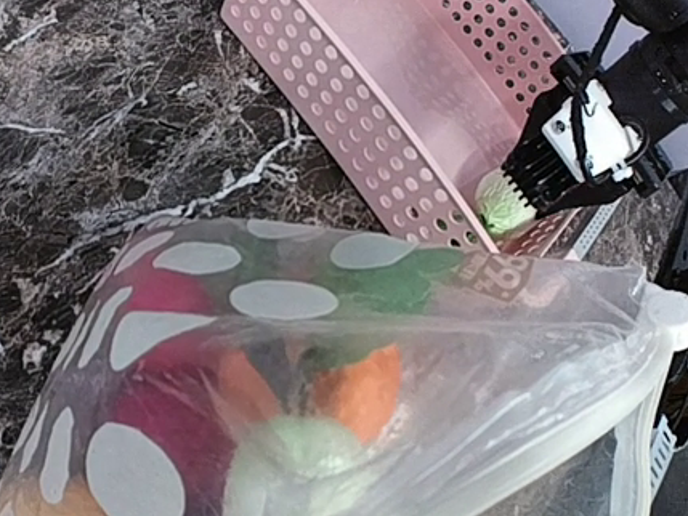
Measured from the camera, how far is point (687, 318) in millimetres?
131

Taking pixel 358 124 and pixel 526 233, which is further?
pixel 526 233

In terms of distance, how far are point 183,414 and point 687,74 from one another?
0.310 meters

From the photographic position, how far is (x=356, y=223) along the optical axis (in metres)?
0.363

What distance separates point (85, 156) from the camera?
0.958ft

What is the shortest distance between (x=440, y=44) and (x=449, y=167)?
0.403ft

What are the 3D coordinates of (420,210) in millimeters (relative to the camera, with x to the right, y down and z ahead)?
(46, -28, 329)

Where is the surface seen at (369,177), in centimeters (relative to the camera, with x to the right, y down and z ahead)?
(1.7, -5.1, 34.9)

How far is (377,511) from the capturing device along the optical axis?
0.080 m

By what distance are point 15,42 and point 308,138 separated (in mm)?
207

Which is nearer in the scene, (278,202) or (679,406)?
(278,202)

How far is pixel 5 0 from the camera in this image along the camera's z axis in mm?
290

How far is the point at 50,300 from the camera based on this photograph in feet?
0.862

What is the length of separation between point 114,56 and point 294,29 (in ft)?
0.386

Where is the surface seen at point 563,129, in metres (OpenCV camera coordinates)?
(0.126, -0.072, 0.291)

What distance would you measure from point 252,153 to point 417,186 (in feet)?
0.351

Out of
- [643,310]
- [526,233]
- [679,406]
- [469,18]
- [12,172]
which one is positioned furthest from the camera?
[679,406]

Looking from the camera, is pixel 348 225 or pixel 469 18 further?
pixel 469 18

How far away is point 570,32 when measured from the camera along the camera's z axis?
0.631m

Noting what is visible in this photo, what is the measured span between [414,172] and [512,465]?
0.790 feet

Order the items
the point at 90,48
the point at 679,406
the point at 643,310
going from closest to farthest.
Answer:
the point at 643,310 < the point at 90,48 < the point at 679,406

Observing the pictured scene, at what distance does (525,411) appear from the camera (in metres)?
0.095

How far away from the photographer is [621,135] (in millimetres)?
303
